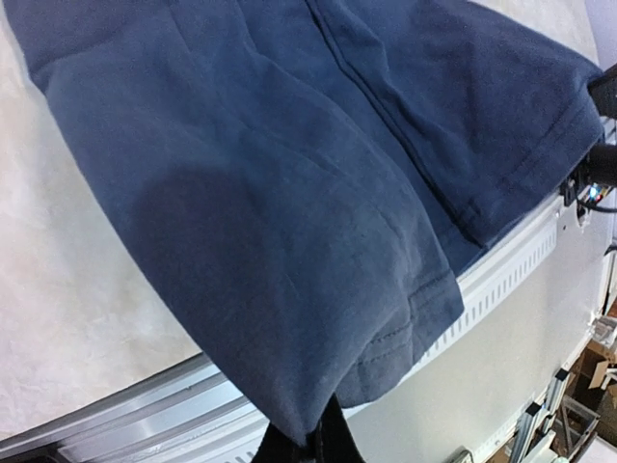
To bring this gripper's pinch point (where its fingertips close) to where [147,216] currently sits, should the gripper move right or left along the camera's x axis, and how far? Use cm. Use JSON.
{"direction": "left", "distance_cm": 6.1}

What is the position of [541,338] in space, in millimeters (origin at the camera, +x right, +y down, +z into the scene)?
(373, 177, 408)

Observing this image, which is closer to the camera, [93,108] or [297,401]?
[297,401]

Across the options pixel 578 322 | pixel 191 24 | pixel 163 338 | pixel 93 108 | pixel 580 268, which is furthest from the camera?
pixel 578 322

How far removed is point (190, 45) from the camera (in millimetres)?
145

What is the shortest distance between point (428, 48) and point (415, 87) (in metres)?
0.031

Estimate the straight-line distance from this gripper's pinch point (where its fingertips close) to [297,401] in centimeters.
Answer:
2.2

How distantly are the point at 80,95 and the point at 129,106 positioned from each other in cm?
2.8

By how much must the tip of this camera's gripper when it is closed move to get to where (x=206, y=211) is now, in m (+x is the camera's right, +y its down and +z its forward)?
(-0.038, -0.058, 0.027)

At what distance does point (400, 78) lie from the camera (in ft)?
0.634

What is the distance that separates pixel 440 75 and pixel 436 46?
0.022 metres

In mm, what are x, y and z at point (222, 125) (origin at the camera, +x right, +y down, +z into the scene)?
(-39, -47, 144)

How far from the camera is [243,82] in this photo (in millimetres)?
157

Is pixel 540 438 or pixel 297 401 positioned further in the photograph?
pixel 540 438

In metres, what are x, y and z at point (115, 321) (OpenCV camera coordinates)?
(-0.116, 0.058, 0.171)

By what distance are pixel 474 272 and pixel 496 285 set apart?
0.170 feet

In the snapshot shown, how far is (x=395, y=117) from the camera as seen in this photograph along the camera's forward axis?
19.5 cm

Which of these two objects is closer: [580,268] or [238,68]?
[238,68]

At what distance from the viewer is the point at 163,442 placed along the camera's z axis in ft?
0.653

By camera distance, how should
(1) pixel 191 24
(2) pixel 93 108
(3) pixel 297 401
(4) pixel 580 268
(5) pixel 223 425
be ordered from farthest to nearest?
(4) pixel 580 268 > (5) pixel 223 425 > (1) pixel 191 24 > (2) pixel 93 108 > (3) pixel 297 401

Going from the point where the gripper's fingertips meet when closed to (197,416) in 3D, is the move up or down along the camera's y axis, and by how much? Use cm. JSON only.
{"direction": "down", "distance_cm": 8.7}

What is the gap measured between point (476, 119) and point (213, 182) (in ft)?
0.517

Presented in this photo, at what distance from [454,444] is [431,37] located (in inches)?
20.01

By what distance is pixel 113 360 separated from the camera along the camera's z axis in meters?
0.175

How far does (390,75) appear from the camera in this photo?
192 mm

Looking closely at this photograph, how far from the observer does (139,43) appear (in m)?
0.136

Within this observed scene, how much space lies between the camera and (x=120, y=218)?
0.118 m
